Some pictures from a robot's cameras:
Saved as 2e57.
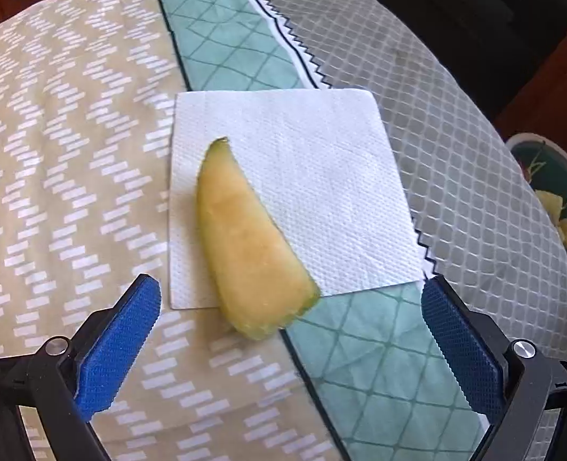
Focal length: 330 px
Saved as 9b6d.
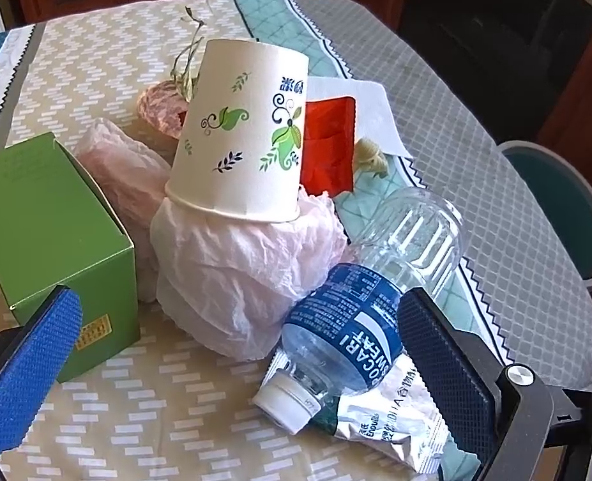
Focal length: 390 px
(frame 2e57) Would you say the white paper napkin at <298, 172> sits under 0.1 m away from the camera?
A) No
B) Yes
A
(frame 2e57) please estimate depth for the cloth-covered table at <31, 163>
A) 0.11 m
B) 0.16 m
B
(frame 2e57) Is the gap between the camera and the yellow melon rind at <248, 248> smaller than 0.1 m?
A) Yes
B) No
B
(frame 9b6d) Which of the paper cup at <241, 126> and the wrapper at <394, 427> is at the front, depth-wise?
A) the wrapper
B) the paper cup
B
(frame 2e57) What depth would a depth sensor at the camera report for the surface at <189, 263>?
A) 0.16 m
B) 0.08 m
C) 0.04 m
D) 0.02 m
A
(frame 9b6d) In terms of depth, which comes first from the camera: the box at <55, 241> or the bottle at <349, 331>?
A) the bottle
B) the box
B
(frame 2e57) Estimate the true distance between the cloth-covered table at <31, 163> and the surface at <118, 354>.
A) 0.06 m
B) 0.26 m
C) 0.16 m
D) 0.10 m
C
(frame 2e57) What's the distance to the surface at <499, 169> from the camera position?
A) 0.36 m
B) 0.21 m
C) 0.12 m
B
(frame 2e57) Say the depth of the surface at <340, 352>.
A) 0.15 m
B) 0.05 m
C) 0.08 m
A
